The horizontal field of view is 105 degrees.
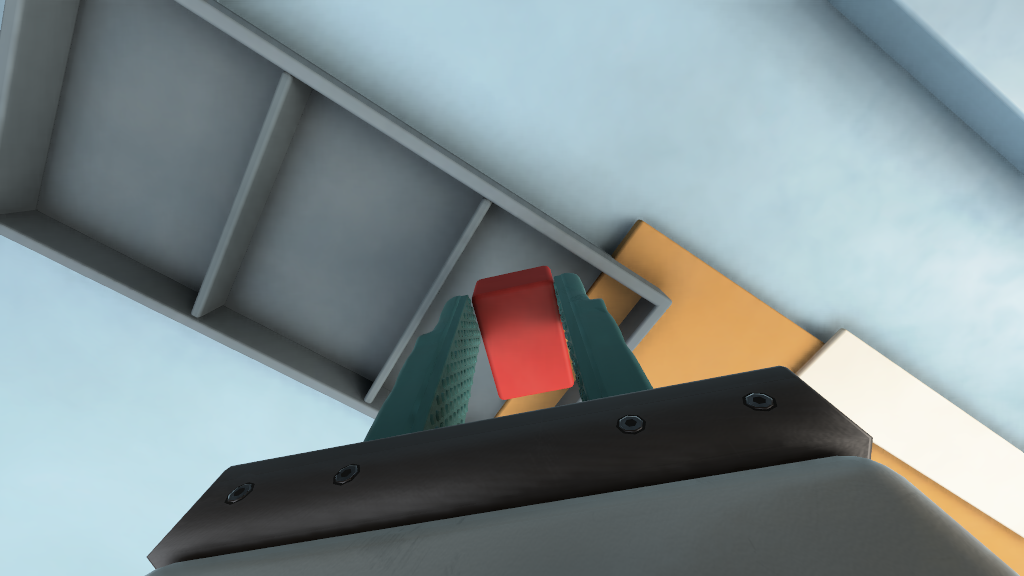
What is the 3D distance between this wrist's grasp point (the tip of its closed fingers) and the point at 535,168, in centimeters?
10.7

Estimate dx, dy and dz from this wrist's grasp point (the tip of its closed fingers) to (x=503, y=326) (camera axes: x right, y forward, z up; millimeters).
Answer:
(-6, 2, -9)

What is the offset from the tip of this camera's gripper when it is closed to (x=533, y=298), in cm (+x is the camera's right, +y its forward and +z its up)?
(0.8, -0.3, 0.5)

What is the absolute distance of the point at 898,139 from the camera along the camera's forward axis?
0.791 ft

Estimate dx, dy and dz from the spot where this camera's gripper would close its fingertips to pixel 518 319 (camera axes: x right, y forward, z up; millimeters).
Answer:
(1, 1, -5)

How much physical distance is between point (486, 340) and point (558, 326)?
0.04 meters

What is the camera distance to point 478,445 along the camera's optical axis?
69 millimetres

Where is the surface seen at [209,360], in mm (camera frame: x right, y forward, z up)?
(-231, 298, -55)

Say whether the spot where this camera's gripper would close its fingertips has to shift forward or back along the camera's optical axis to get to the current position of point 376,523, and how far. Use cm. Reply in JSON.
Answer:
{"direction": "back", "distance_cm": 12.6}

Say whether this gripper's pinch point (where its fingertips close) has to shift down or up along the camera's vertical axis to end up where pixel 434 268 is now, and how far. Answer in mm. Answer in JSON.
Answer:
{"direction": "up", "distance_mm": 23}

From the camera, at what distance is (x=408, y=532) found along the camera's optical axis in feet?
0.18

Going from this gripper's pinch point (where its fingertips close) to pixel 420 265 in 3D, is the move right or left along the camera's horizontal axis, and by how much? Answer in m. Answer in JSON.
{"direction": "left", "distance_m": 0.063}

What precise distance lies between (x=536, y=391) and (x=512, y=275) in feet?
0.20

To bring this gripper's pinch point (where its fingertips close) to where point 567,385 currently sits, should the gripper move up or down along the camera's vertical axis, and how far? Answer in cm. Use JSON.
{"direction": "down", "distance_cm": 4.0}

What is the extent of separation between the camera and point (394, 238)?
10.12 inches

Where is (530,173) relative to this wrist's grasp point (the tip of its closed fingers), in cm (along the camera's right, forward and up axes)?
(1.0, 6.5, 8.3)

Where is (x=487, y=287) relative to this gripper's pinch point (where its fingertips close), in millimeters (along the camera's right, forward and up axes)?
(-14, 5, 10)

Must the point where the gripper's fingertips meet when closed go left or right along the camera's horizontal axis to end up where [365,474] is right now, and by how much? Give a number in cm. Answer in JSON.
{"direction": "left", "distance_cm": 2.8}

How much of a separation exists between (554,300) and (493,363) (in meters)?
0.04

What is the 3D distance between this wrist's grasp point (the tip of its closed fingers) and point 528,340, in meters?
0.02
